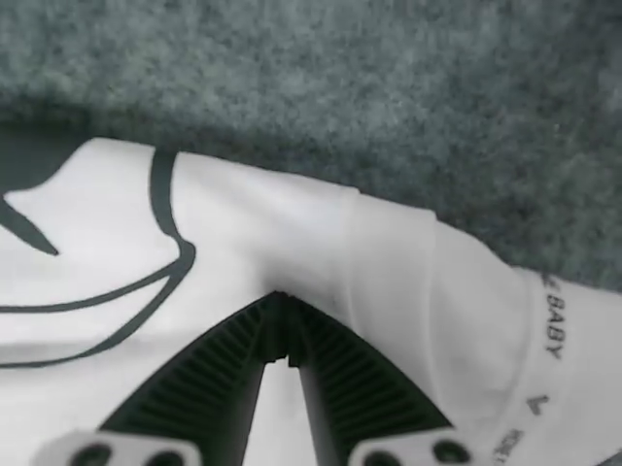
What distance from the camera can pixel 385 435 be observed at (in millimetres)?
88

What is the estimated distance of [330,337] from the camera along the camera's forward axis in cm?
11.7

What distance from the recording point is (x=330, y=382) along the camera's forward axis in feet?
0.337

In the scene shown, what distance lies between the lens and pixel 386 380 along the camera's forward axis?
0.101 metres

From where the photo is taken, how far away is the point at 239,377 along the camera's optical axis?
0.341ft

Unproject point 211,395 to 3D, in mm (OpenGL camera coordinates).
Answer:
(-24, -36, -97)

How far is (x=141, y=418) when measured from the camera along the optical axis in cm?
8.9

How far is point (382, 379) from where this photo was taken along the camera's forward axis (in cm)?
10.2

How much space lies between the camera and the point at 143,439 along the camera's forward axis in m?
0.078

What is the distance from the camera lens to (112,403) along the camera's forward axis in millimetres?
142

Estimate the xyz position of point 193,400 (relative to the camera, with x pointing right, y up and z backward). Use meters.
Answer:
(-0.027, -0.036, -0.095)

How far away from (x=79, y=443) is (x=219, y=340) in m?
0.040

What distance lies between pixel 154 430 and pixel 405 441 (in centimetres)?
4.9

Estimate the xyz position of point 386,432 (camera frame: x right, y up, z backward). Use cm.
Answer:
(1.3, -4.0, -8.8)
